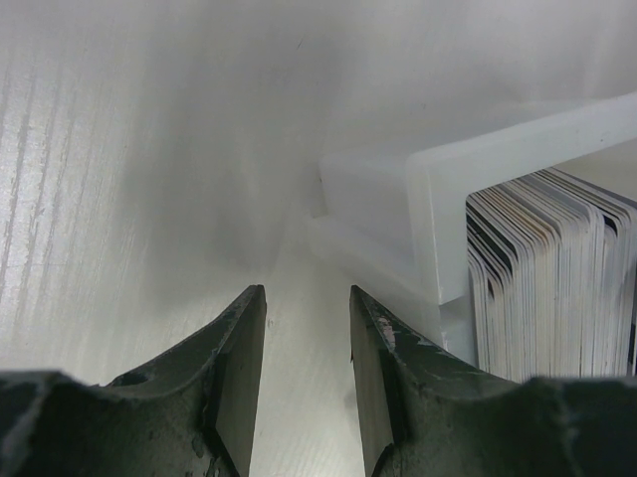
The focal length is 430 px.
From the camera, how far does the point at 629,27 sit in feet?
0.649

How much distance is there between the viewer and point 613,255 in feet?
0.350

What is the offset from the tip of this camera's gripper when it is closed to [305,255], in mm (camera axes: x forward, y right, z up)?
(15, -1, 12)

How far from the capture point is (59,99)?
0.394 feet

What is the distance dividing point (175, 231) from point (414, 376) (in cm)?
9.8

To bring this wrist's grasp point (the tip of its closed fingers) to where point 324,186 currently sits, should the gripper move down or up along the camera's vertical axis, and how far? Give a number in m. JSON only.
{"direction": "up", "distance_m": 0.038}

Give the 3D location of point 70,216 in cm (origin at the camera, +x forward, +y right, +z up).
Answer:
(12.9, -7.6, 0.7)

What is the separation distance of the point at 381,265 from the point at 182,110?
0.078 metres

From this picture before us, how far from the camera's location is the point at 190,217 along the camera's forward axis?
0.143 meters

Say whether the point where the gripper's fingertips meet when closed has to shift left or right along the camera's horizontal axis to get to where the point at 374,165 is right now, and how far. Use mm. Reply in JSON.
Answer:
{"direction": "right", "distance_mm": 21}

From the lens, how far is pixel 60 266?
0.131m

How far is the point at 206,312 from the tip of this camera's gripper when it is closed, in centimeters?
3.8

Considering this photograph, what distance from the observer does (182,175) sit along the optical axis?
13.9 centimetres

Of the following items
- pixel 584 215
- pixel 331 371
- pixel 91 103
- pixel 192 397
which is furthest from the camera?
pixel 331 371

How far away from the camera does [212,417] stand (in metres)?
0.069

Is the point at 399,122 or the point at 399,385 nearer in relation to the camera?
the point at 399,385

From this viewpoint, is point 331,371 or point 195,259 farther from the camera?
point 331,371

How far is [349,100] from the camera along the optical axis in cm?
15.4

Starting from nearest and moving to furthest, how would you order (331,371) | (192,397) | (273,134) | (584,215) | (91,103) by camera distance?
(192,397)
(584,215)
(91,103)
(273,134)
(331,371)

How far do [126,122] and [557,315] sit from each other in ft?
0.426

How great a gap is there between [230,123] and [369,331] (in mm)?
82

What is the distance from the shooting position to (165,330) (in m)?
0.150

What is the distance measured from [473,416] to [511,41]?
17.5 cm

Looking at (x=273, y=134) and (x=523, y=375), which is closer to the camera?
(x=523, y=375)

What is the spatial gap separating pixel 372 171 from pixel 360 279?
0.036 metres

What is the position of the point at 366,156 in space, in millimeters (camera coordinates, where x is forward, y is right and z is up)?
(144, 16, 27)

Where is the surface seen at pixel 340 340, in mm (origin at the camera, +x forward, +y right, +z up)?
(181, 9, -43)
